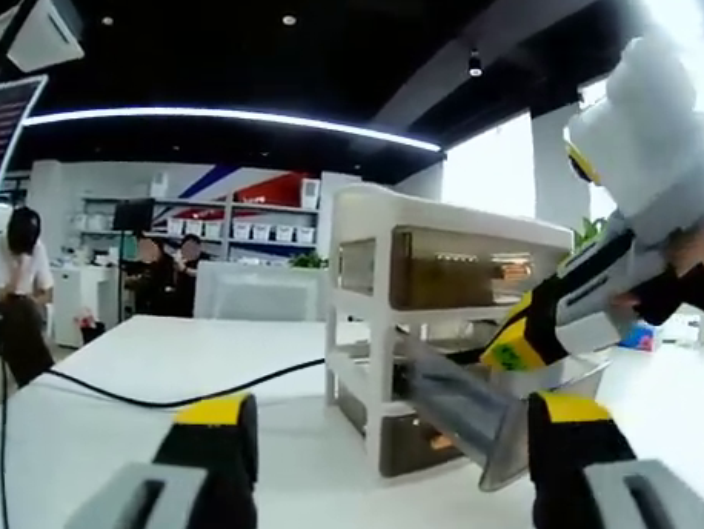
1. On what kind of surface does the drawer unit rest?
A white tabletop.
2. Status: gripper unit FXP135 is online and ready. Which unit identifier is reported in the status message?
The reported unit identifier is FXP135.
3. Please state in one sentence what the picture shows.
A robotic arm with a yellow and black gripper is reaching toward a small drawer unit that has a drawer pulled out, in an indoor workspace with people in the background.
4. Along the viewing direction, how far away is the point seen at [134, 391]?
The camera is separated from the point seen at [134, 391] by 13.0 in.
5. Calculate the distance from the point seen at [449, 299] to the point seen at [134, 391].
From the point seen at [449, 299] to the point seen at [134, 391] it is 15.7 in.
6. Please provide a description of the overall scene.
The scene is an indoor room with a dark ceiling, a long strip light, and shelves holding white containers along the far wall. In the foreground, a white-framed drawer unit with translucent drawers is positioned near black and yellow grippers, and a black cable runs across the table. Several people are visible in the background on the left.
